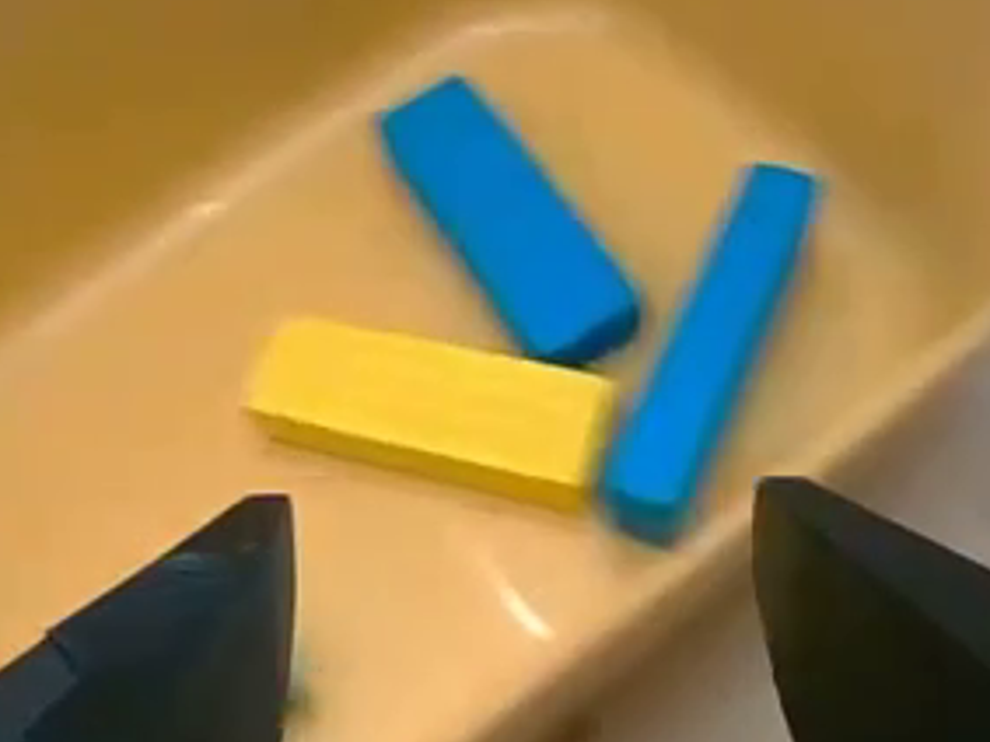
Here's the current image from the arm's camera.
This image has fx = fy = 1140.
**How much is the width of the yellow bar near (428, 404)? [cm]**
2.8

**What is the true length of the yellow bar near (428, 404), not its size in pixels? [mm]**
74

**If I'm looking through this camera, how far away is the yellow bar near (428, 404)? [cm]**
22.8

